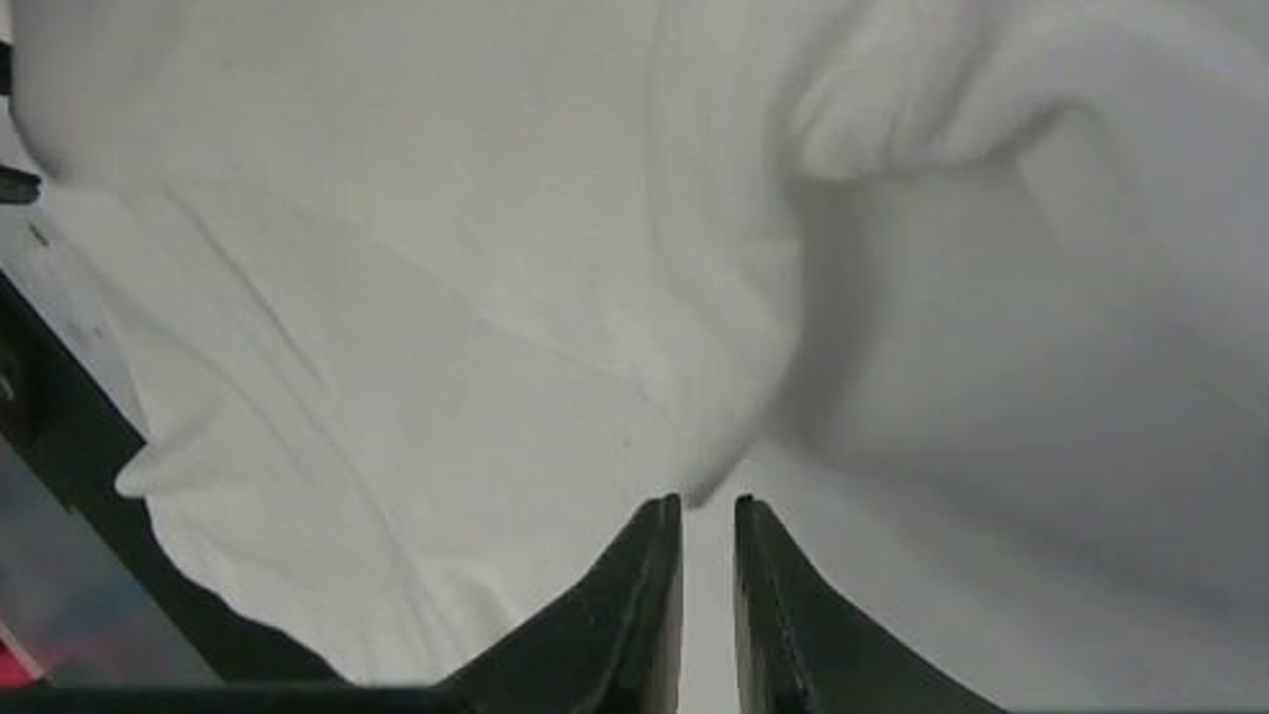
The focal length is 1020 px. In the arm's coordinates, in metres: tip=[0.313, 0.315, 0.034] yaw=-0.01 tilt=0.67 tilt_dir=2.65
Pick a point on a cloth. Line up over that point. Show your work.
Cloth: pixel (982, 163)
Where the gripper would land: (777, 450)
Gap right in the picture ≈ 0.027 m
Gap up in the picture ≈ 0.055 m
Picture right, in the arm's axes = (cos(yaw), sin(yaw)) = (cos(-0.01), sin(-0.01)) = (1.000, -0.010)
Picture up, in the arm's axes = (-sin(yaw), cos(yaw)) = (0.010, 1.000)
Move = gap right × picture right + gap up × picture up = 0.027 × (1.000, -0.010) + 0.055 × (0.010, 1.000) = (0.028, 0.055) m
New position = tip + move = (0.313, 0.315) + (0.028, 0.055) = (0.341, 0.370) m
Distance to move = √(0.028² + 0.055²) = 0.062 m
Already lined up (within 0.02 m)? 0.062 ≥ 0.02, so no
